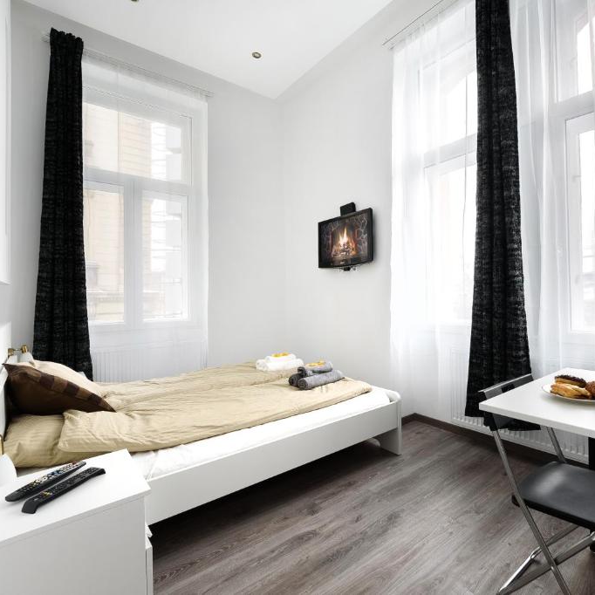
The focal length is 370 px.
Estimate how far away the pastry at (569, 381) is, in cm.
138.4
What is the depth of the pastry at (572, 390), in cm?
128.7
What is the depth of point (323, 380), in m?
2.54
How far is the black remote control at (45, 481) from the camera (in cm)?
113.1
